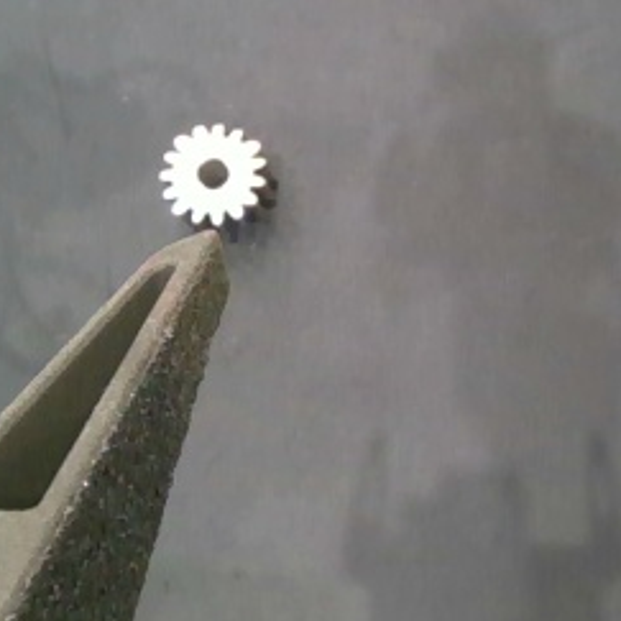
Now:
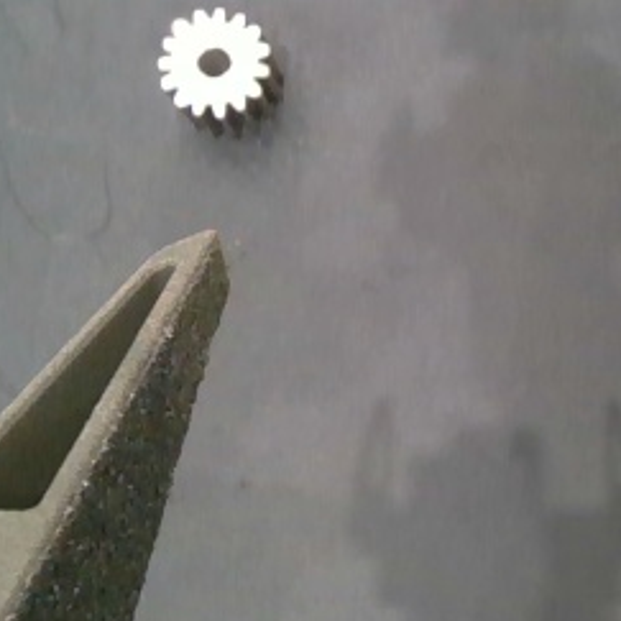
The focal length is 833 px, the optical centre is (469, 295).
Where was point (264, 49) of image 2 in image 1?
[260, 162]
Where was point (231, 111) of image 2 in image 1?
[228, 219]
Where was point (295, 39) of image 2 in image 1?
[288, 148]
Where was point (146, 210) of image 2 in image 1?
hidden
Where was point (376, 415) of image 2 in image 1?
[365, 505]
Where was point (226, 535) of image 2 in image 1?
out of view
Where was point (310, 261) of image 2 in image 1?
[302, 358]
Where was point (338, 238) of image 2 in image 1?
[329, 336]
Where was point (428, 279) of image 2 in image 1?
[414, 375]
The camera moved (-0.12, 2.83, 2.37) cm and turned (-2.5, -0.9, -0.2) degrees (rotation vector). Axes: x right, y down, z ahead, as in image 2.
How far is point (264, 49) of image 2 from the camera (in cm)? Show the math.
In image 1: (260, 162)
Lens distortion: small
With the camera's turn undone = (260, 162) rotated by (2.5, 0.9, 0.2) degrees = (273, 124)
Parallax in y = 124 - 49 = 75 px
Pixels from centre = 124 - 295 = -171 px
Depth = (focal length · move down - pixels from centre · move ahead) / parallax = (833 · 2.83 - (-171) · 2.37) / 75 = (2357.39 - (-405.27)) / 75 = 2762.66 / 75 = 36.8 cm
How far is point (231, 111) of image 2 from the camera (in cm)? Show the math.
In image 1: (228, 219)
Lens distortion: small
With the camera's turn undone = (228, 219) rotated by (2.5, 0.9, 0.2) degrees = (241, 182)
Parallax in y = 182 - 111 = 71 px
Pixels from centre = 182 - 295 = -113 px
Depth = (focal length · move down - pixels from centre · move ahead) / parallax = (833 · 2.83 - (-113) · 2.37) / 71 = (2357.39 - (-267.81)) / 71 = 2625.2 / 71 = 37.0 cm
